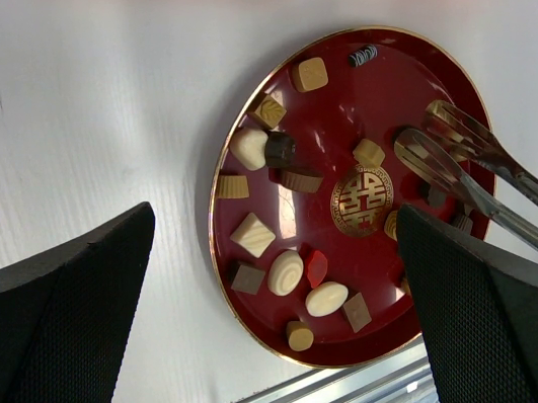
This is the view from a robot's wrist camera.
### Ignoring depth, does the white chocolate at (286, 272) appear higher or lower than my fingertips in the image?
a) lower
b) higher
a

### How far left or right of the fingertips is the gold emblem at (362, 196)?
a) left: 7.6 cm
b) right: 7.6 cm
b

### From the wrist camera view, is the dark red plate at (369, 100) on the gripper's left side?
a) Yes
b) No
b

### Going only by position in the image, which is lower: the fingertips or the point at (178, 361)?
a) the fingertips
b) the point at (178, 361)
b

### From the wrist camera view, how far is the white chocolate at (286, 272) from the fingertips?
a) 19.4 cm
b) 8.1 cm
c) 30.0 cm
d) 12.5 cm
a

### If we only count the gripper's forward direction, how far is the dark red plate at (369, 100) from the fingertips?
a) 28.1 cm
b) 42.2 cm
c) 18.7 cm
c

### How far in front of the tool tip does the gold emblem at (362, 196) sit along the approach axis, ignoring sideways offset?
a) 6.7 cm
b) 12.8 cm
b

